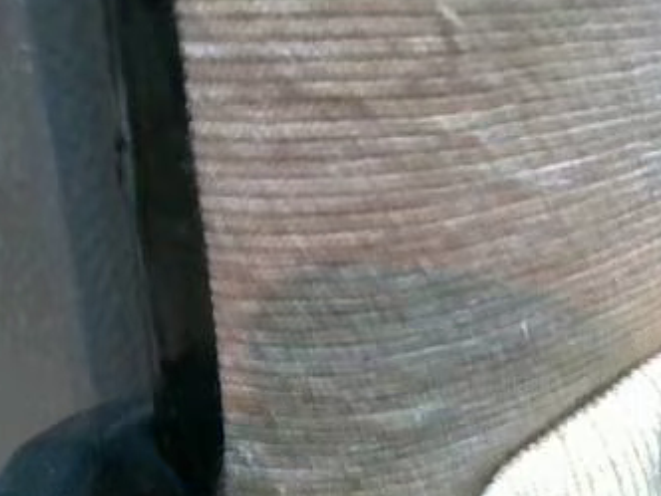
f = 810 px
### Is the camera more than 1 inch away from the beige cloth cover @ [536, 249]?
Yes

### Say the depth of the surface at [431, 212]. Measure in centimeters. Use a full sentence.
In this image, the depth of the surface at [431, 212] is roughly 6.6 centimeters.

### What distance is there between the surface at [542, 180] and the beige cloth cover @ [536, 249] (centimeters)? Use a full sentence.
The straight-line distance between the surface at [542, 180] and the beige cloth cover @ [536, 249] is 0.6 centimeters.

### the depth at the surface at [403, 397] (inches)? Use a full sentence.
From where the picture was taken, the surface at [403, 397] is about 2.8 inches away.

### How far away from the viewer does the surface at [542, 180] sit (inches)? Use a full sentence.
Looking through the camera, the surface at [542, 180] is about 2.8 inches away.

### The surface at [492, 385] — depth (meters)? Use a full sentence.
The surface at [492, 385] is at a depth of 0.075 meters.

